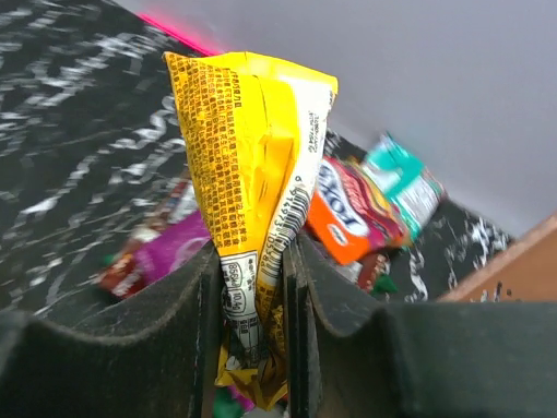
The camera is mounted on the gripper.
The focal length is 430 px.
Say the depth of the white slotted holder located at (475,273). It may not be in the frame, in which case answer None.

None

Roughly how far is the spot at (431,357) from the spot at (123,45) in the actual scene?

Looks like 689 mm.

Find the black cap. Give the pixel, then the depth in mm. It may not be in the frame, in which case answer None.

None

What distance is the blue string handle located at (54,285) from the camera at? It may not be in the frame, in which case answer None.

None

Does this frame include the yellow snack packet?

yes

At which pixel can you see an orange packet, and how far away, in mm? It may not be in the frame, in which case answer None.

(351,213), 438 mm

